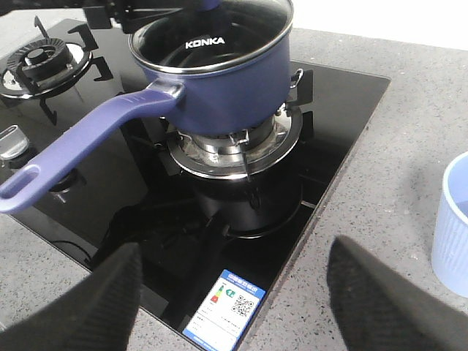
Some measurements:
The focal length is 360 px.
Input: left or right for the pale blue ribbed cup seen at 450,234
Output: right
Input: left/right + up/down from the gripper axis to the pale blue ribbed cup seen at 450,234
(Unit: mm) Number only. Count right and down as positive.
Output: (150, 60)
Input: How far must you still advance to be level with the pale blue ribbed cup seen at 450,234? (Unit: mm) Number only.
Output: 118
